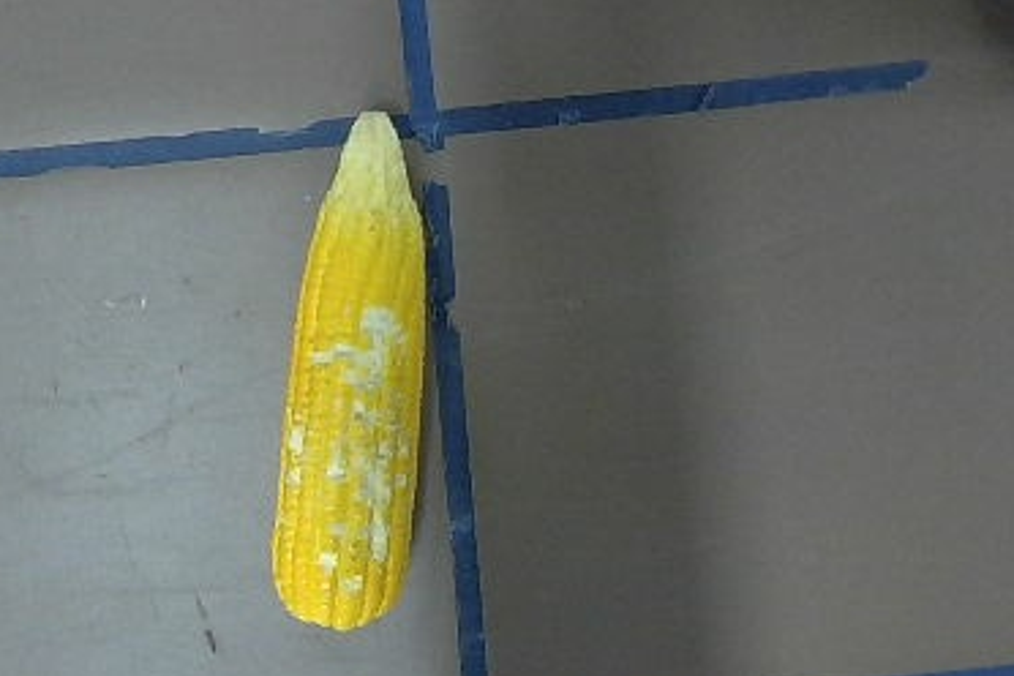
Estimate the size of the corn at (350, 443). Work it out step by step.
True span ≈ 18.6 cm
Edges: (333, 628), (381, 115)
Apparent span = √((381 - 333)² + (628 - 115)²) = 515 px
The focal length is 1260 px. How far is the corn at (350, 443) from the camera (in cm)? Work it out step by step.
Depth = focal length × true span / apparent span = 1260 × 18.6 / 515 = 45.5 cm
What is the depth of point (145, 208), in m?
0.483
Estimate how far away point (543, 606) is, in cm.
50.3
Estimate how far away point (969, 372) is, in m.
0.485
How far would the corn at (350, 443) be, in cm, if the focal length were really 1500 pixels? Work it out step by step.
Depth = focal length × true span / apparent span = 1500 × 18.6 / 515 = 54.2 cm
